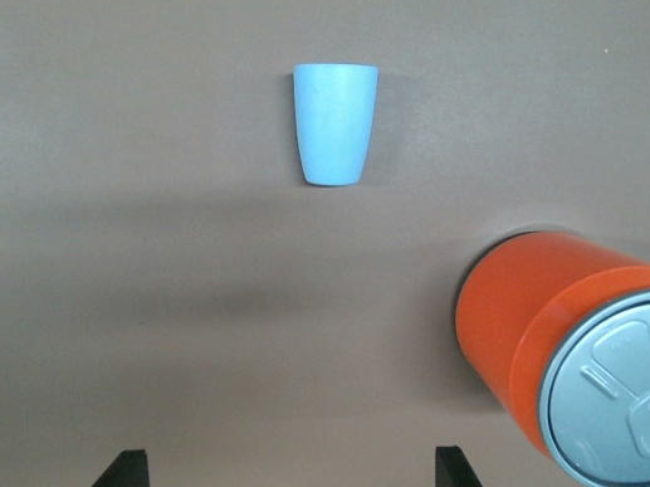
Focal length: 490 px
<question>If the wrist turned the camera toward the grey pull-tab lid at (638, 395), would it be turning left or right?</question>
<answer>Right</answer>
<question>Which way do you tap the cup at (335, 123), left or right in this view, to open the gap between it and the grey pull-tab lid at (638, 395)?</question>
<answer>Left</answer>
